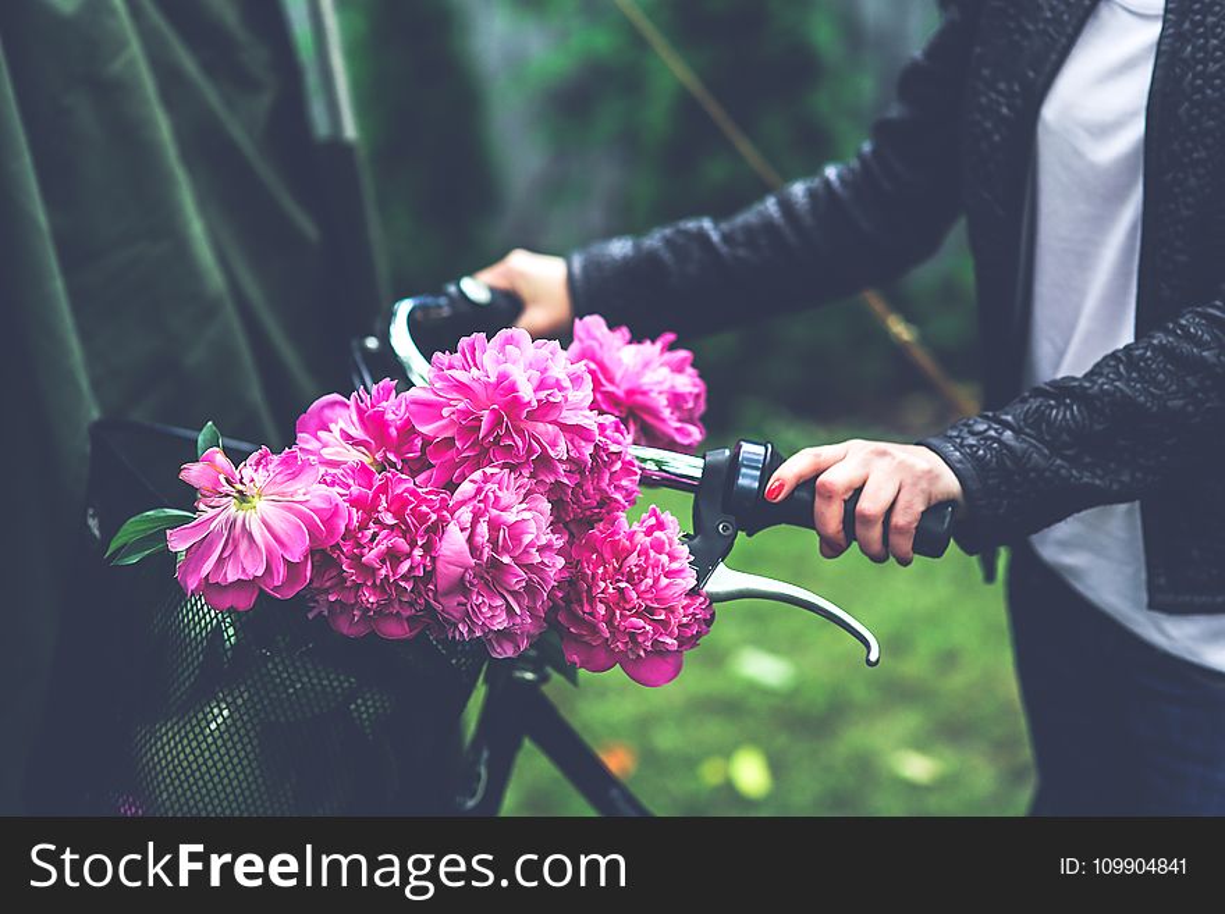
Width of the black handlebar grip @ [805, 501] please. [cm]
2.8

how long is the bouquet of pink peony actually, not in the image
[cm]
32.6

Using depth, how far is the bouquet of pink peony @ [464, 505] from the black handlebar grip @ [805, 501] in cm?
21.1

